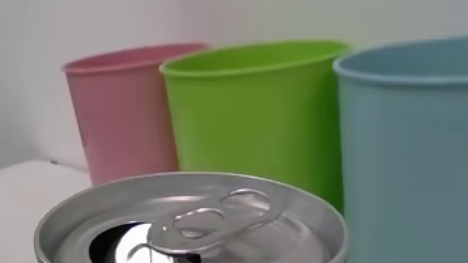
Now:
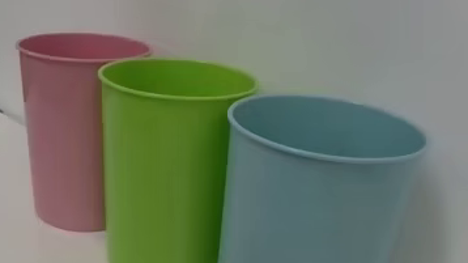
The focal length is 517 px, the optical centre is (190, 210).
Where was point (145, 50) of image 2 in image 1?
[201, 49]
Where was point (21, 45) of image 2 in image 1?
[67, 67]
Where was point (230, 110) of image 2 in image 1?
[336, 63]
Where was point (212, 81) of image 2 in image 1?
[288, 60]
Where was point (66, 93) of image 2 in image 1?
[124, 106]
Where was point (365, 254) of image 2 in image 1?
out of view
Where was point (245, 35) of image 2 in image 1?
[317, 0]
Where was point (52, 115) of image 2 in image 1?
[113, 135]
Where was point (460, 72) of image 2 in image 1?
out of view
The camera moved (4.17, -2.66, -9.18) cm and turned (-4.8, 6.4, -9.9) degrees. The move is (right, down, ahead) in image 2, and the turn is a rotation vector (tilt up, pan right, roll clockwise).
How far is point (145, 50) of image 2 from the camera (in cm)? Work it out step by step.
In image 1: (201, 49)
Lens distortion: small
Without the rotation = (201, 49) rotated by (4.8, -6.4, 9.9) degrees = (175, 0)
Disparity in y = 0 - 50 = -50 px
Pixels from centre = 0 - 210 = -210 px
Depth = (focal length * move down - pixels from centre * move ahead) / disparity = (517 * (-2.66) - (-210) * (-9.18)) / (-50) = (-1375.22 - 1927.8) / (-50) = -3303.02 / (-50) = 66.1 cm
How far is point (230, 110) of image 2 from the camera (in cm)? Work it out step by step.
In image 1: (336, 63)
Lens distortion: small
Without the rotation = (336, 63) rotated by (4.8, -6.4, 9.9) degrees = (305, 43)
Disparity in x = 305 - 230 = 75 px
Pixels from centre = 305 - 190 = 115 px
Depth = (focal length * move right - pixels from centre * move ahead) / disparity = (517 * 4.17 - 115 * (-9.18)) / 75 = (2155.89 - (-1055.7)) / 75 = 3211.59 / 75 = 42.8 cm
